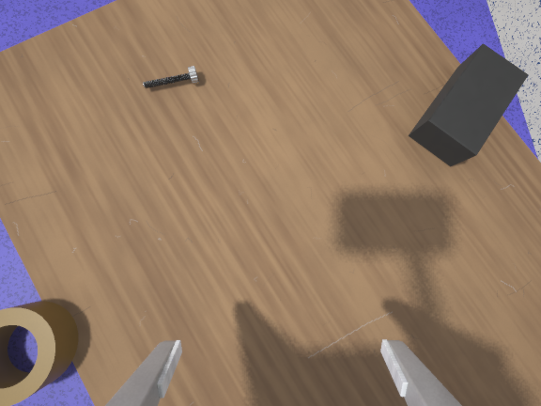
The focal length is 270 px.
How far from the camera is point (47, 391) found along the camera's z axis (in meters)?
0.169

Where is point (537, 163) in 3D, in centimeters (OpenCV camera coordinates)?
(21.1, -3.2, 20.3)

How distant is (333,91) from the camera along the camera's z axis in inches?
8.14

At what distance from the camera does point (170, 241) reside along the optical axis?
0.184 meters

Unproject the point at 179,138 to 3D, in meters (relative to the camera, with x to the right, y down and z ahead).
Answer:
(-0.066, -0.048, 0.196)

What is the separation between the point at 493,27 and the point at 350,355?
11.67 inches

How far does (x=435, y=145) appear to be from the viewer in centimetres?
19.1

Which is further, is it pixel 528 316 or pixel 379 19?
pixel 379 19

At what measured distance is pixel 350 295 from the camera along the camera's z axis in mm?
182

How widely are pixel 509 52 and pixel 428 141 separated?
434 mm

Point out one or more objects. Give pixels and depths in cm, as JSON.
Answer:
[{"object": "box", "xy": [469, 106], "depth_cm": 17.9}, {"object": "bolt", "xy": [174, 79], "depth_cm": 19.5}]

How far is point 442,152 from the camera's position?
0.192 m

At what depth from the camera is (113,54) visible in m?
0.205

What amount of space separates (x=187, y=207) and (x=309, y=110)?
0.381ft

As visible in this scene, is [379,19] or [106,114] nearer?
[106,114]

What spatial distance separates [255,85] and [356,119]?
0.270 ft

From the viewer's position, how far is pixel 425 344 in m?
0.178
